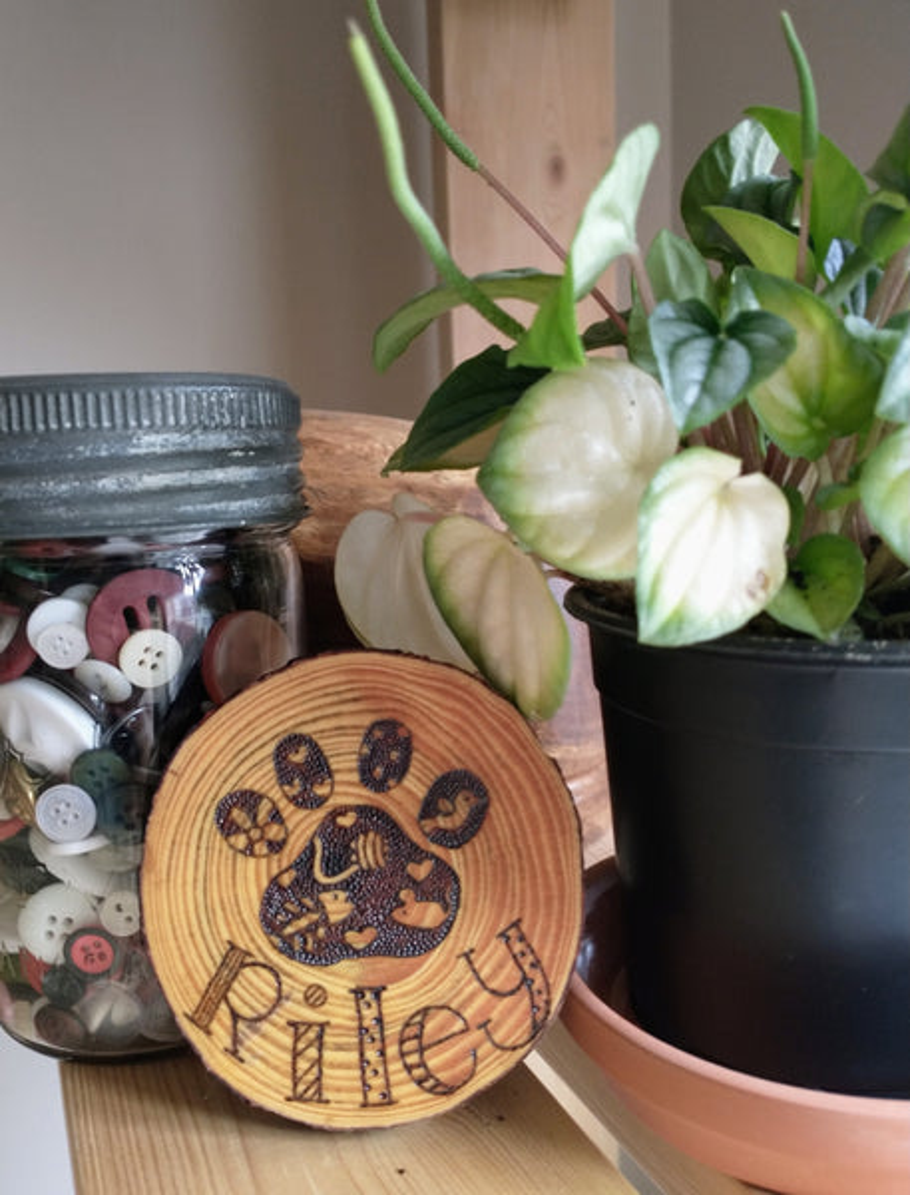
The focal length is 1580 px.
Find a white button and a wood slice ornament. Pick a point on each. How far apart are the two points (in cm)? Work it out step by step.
White button: at (52, 921), depth ≈ 30.9 cm
Wood slice ornament: at (363, 891), depth ≈ 29.9 cm
Offset in the image plane ≈ 6.2 cm
Depth offset = 30.9 - 29.9 = 1.0 cm
Total distance = sqrt(offset in the image plane^2 + depth offset^2) = sqrt(6.2^2 + 1.0^2) = 6.3 cm
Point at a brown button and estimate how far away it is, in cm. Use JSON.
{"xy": [138, 610], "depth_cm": 30.9}
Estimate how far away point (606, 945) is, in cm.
31.9
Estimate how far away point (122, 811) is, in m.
0.31
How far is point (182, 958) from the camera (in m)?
0.29
